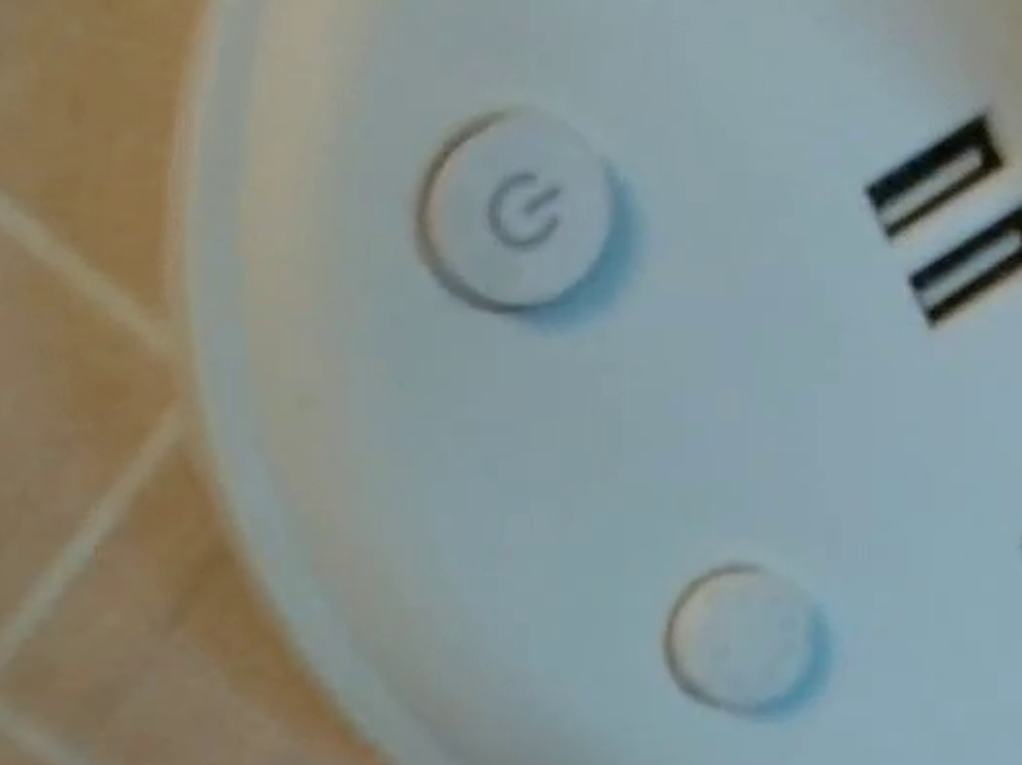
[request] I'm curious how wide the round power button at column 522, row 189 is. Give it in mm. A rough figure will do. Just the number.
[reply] 16
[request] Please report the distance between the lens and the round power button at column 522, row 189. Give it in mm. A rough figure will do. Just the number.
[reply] 150
